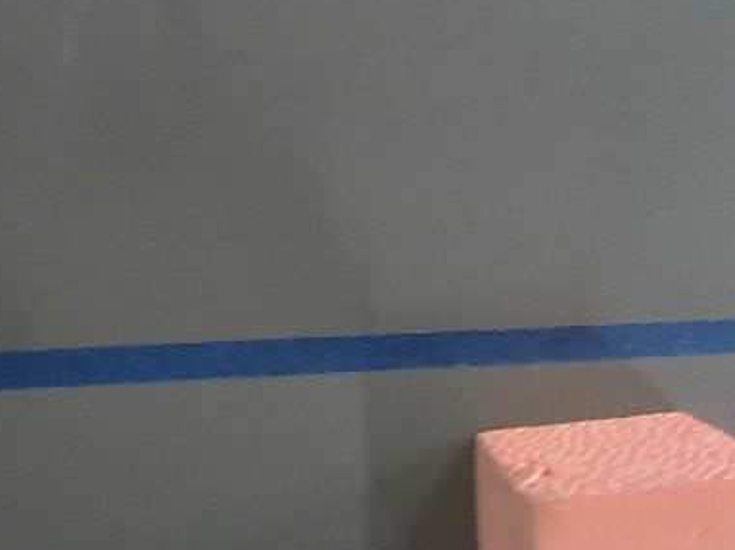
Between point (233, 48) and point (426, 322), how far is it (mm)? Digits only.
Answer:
88
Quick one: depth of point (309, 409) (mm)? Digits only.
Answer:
239
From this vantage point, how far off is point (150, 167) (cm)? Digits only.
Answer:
23
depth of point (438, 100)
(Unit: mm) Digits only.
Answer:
236
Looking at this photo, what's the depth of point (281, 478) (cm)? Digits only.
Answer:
24
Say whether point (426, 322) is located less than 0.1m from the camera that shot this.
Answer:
no
